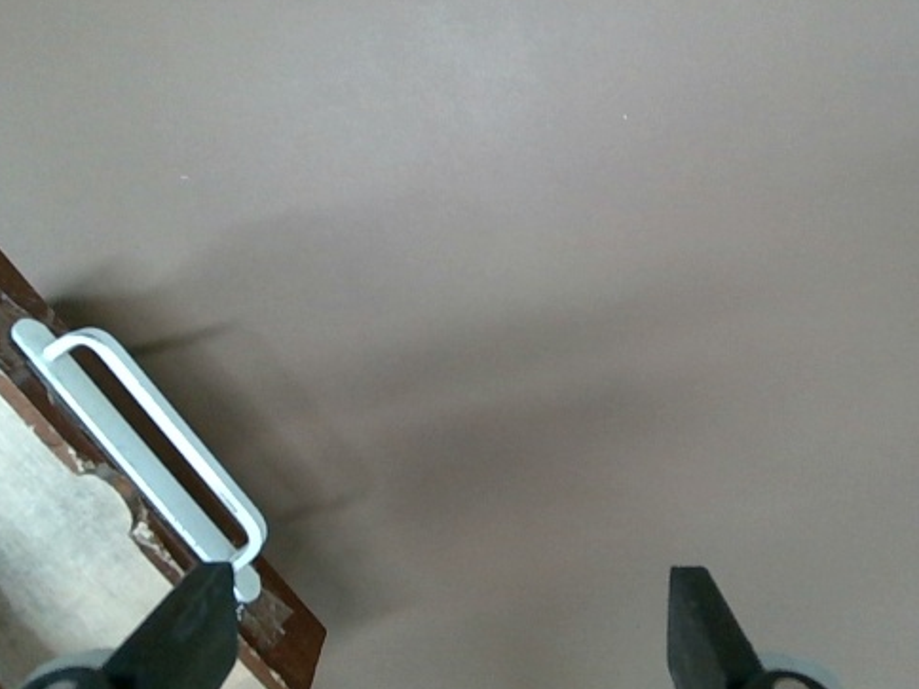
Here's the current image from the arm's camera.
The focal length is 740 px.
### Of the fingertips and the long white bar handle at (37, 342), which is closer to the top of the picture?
The long white bar handle at (37, 342) is closer to the top edge than the fingertips.

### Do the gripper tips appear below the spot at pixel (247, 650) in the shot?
No.

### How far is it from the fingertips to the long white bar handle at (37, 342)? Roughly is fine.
It measures 361 millimetres.

